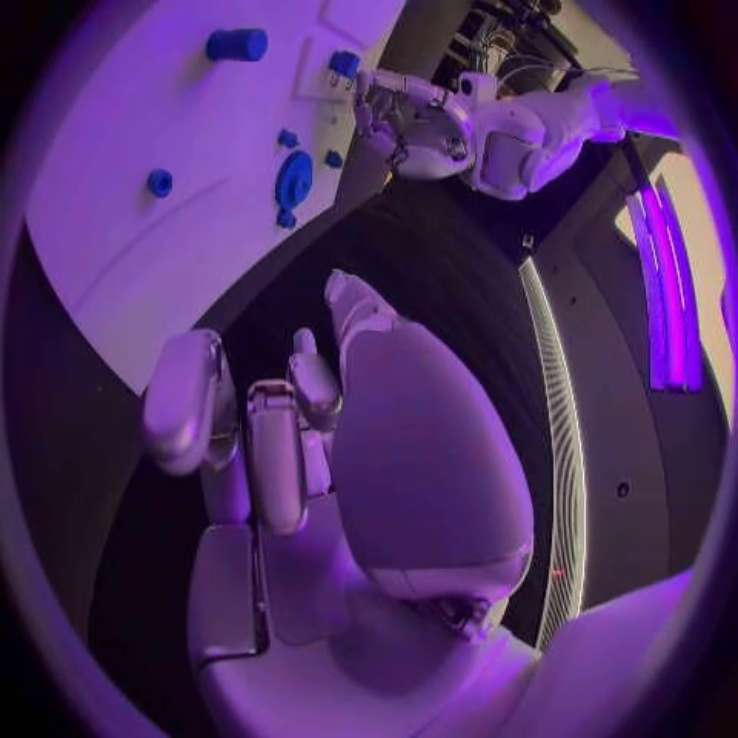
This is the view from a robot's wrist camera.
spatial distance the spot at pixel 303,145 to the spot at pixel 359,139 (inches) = 6.6
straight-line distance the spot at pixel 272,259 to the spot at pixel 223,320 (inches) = 4.1
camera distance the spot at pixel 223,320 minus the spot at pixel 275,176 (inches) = 2.1
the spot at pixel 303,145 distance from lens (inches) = 7.2
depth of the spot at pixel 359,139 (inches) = 11.1
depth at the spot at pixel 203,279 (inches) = 6.2
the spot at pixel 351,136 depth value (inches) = 10.1
